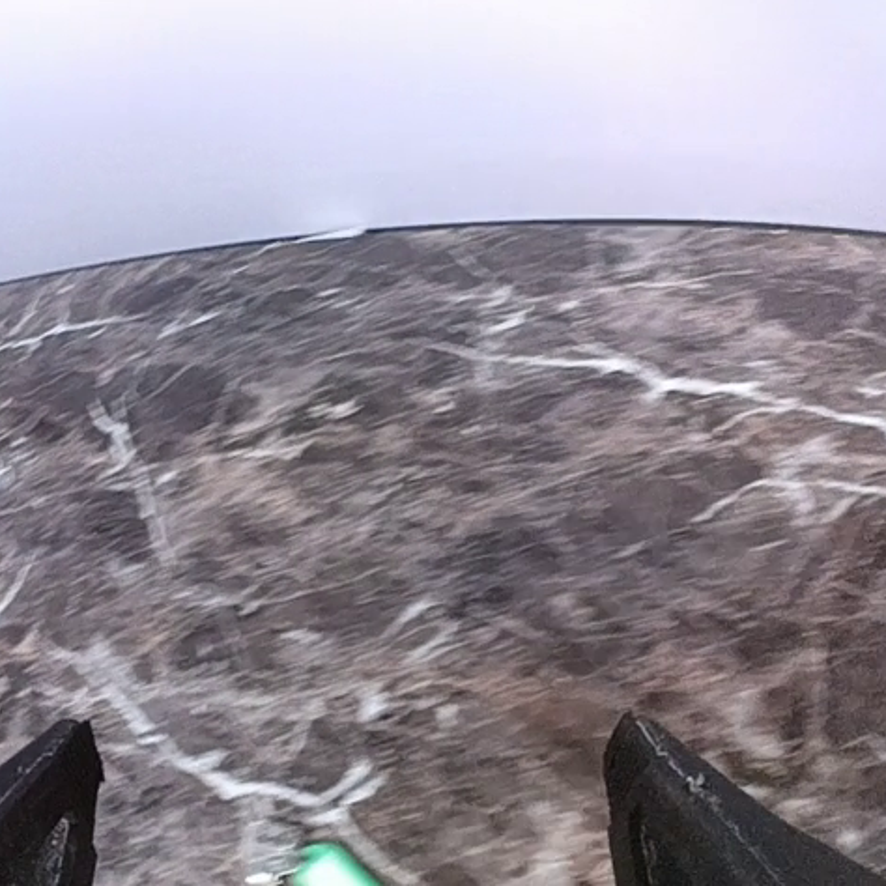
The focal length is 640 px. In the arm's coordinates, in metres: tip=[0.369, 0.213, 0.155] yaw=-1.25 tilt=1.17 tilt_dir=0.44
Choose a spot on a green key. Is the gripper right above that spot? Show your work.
Green key: at (328, 866)
Where the gripper would land: (461, 836)
Offset right in the picture ≈ -0.051 m
Offset up in the picture ≈ -0.010 m
Picture right, in the arm's axes = (cos(yaw), sin(yaw)) = (cos(-1.25), sin(-1.25)) = (0.315, -0.949)
Picture up, in the arm's axes = (-sin(yaw), cos(yaw)) = (0.949, 0.315)
Move = offset right × picture right + offset up × picture up = -0.051 × (0.315, -0.949) + (-0.010) × (0.949, 0.315) = (-0.026, 0.045) m
Target = tip + move = (0.369, 0.213) + (-0.026, 0.045) = (0.343, 0.258) m
Length of the move = √((-0.026)² + 0.045²) = 0.052 m
Lined up (within 0.02 m)? 0.052 ≥ 0.02, so no
